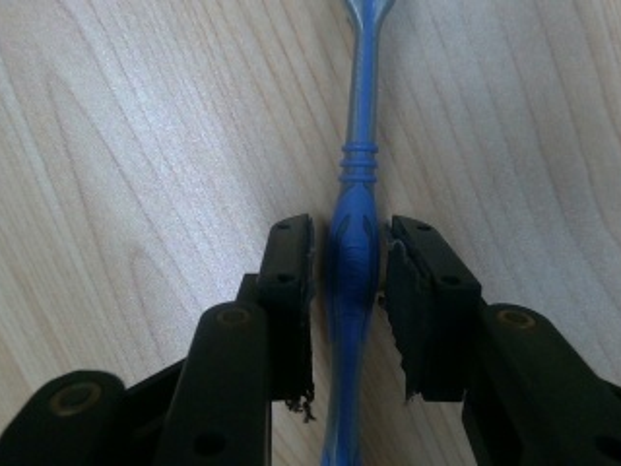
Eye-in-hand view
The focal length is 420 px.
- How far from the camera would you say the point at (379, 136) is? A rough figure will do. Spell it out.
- four inches
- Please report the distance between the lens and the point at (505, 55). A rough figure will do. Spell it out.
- four inches
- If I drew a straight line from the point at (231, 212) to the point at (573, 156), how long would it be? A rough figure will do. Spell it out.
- four inches
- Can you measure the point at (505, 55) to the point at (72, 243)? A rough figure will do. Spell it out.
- five inches
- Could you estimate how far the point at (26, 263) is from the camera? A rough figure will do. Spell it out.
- five inches
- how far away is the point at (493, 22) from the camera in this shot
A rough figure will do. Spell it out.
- four inches
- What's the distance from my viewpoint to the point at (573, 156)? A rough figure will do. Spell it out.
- four inches
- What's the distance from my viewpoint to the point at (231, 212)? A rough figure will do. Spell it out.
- four inches
